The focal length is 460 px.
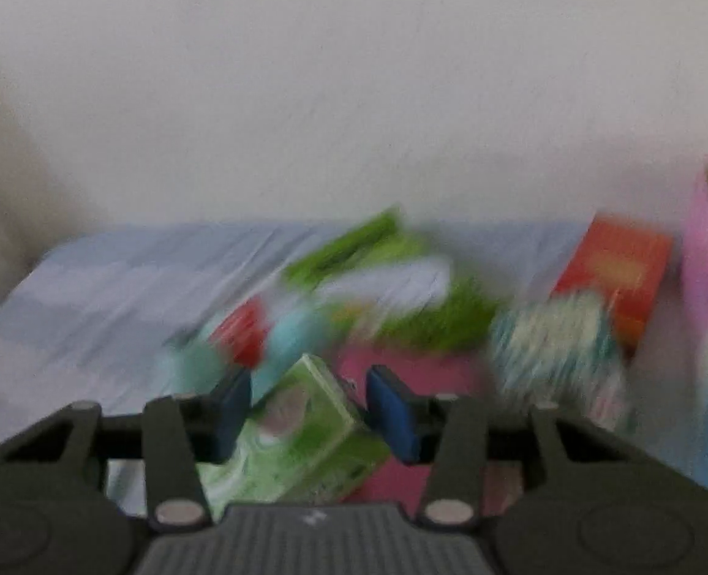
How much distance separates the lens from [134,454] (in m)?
0.080

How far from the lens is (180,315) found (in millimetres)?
360

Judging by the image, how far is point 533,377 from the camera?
0.201 meters

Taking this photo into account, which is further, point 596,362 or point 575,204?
point 575,204

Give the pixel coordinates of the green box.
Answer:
(303, 438)

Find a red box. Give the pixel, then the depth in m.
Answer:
(615,272), 0.249 m

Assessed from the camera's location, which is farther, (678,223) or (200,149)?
(200,149)

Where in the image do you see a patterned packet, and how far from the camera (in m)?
(554,346), 0.205 m

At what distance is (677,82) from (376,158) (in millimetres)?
207

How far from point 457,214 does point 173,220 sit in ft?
0.896

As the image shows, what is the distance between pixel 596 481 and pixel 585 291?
0.205 metres

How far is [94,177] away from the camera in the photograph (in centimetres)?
40.8

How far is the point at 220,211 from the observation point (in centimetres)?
39.2

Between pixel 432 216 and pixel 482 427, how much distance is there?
259 mm

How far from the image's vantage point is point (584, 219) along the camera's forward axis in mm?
287

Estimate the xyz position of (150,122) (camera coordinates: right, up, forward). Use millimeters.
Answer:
(-167, 137, 334)

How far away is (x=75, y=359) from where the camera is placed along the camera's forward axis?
353 millimetres

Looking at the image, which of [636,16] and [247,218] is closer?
[636,16]

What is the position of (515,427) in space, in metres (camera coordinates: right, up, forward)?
(0.033, -0.028, 0.085)

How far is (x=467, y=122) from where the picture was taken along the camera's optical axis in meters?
0.264
